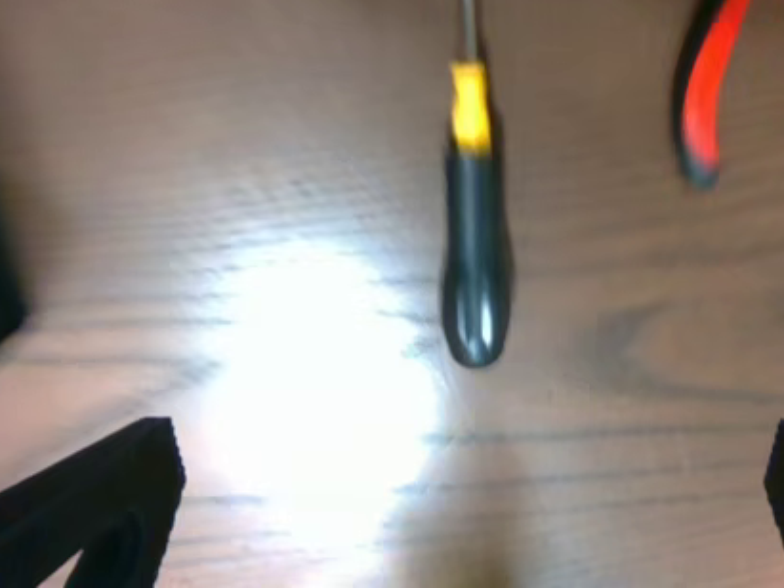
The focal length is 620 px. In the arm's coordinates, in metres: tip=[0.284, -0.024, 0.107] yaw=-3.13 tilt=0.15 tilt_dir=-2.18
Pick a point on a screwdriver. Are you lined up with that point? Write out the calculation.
Screwdriver: at (477, 281)
Where the gripper would land: (440, 242)
Error right in the picture ~ 0.012 m
Error up in the picture ~ -0.010 m
Picture right, in the arm's axes = (cos(yaw), sin(yaw)) = (cos(-3.13), sin(-3.13)) = (-1.000, -0.012)
Picture up, in the arm's axes = (-sin(yaw), cos(yaw)) = (0.012, -1.000)
Move = error right * picture right + error up * picture up = 0.012 * (-1.000, -0.012) + (-0.010) * (0.012, -1.000) = (-0.012, 0.010) m
Goal = tip + move = (0.284, -0.024) + (-0.012, 0.010) = (0.272, -0.014) m
Length of the move = sqrt((-0.012)**2 + 0.010**2) = 0.016 m
Lined up (within 0.02 m)? 0.016 < 0.02, so yes
